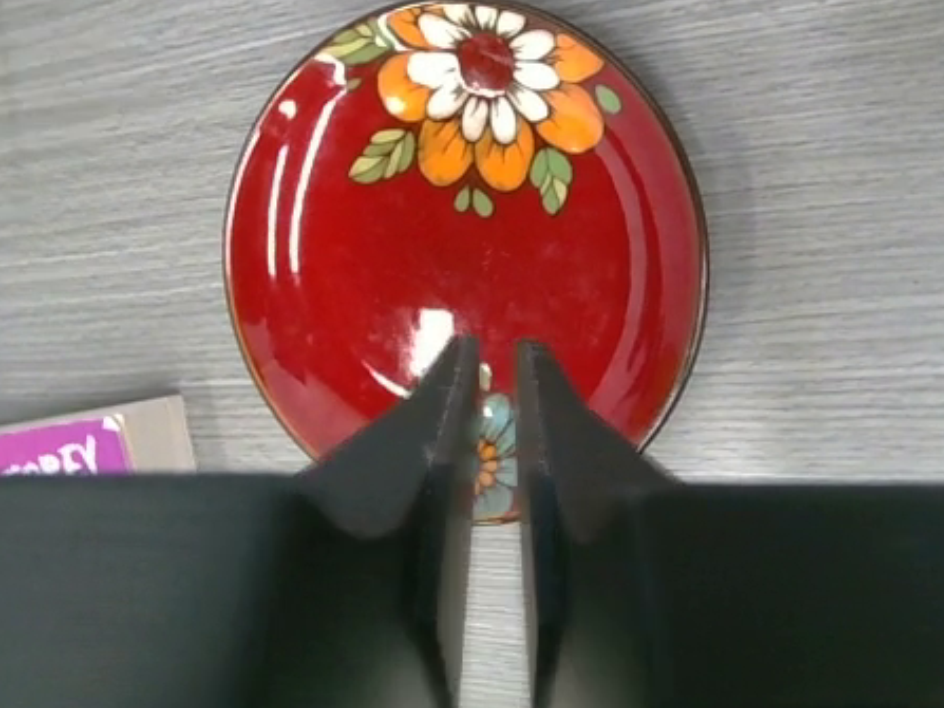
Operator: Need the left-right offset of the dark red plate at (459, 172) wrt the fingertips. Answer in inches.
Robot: 0.5 in left
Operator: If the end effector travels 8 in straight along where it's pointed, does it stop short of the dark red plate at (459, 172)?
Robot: No
